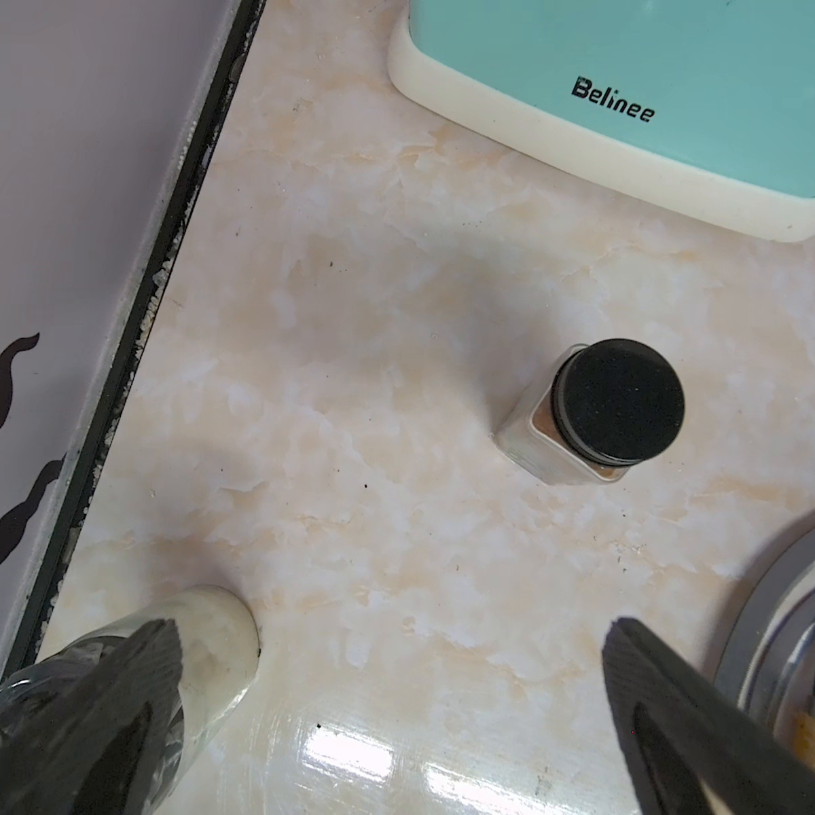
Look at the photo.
- A horizontal scan of the image sees the mint-green toaster @ x=727, y=109 before the small dark-lidded spice jar @ x=595, y=417. At which edge, left or right, does the scan finish?
- left
- If a bug swapped left and right in a detector, which object would it wrongly call the right one, the small dark-lidded spice jar @ x=595, y=417 or the mint-green toaster @ x=727, y=109?
- the small dark-lidded spice jar
- To crop the small dark-lidded spice jar @ x=595, y=417 out of the photo while keeping the mint-green toaster @ x=727, y=109, which edge should you trim from: bottom or top?
- bottom
